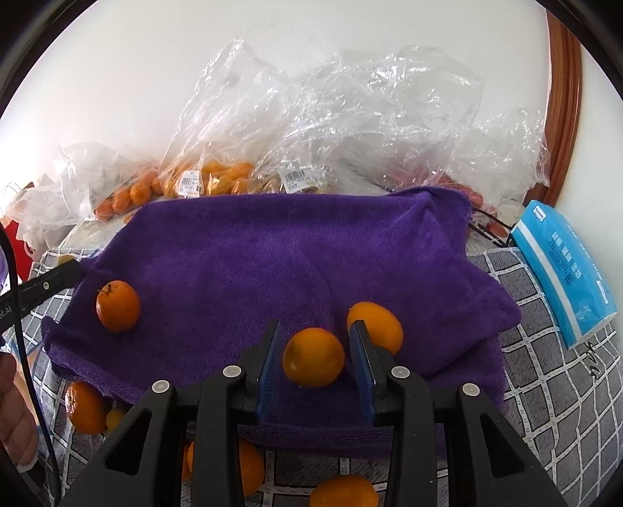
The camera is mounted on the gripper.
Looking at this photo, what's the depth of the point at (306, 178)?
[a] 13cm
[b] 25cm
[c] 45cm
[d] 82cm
b
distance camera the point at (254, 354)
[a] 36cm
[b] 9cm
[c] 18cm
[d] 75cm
b
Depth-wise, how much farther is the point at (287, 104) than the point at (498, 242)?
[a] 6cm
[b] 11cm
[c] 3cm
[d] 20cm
c
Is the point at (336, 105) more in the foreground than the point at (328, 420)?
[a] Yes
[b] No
b
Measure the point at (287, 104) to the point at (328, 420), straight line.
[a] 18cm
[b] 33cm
b
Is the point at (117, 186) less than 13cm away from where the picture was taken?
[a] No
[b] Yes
a
